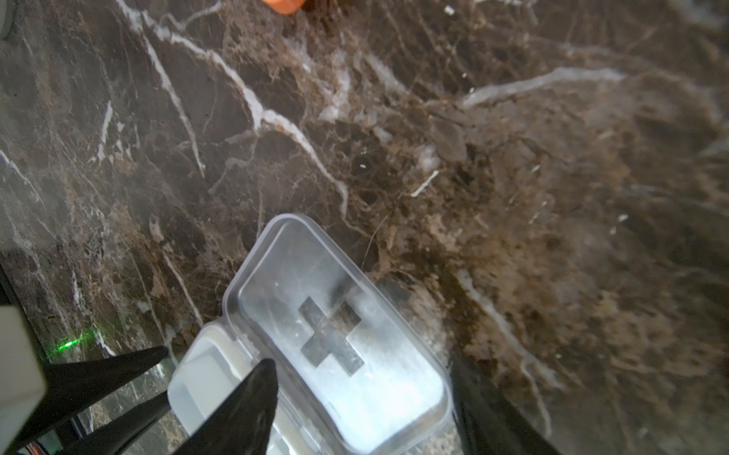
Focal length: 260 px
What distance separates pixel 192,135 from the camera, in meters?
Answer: 0.135 meters
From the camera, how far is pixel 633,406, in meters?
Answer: 0.078 meters
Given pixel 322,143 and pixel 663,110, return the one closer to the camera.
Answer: pixel 663,110
